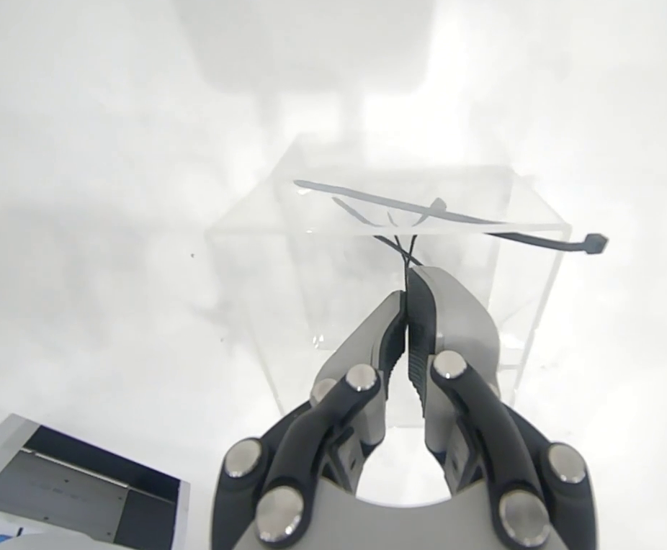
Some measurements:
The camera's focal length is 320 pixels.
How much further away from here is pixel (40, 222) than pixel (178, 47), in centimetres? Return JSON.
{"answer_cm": 4.5}
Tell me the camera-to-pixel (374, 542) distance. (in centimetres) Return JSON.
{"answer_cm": 5.3}
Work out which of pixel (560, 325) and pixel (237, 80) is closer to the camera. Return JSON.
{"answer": "pixel (237, 80)"}
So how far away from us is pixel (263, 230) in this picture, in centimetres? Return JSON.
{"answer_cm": 13.6}
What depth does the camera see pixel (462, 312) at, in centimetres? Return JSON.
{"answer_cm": 9.5}
